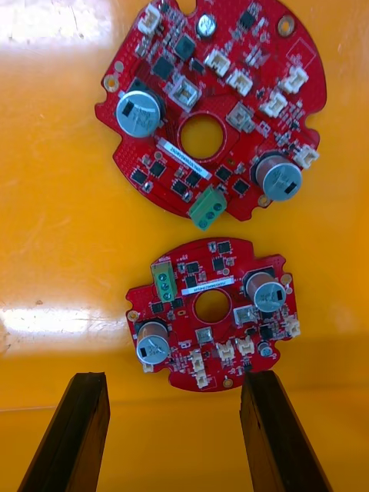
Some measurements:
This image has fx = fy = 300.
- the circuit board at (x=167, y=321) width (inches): 3.6
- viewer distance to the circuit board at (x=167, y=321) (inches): 6.4
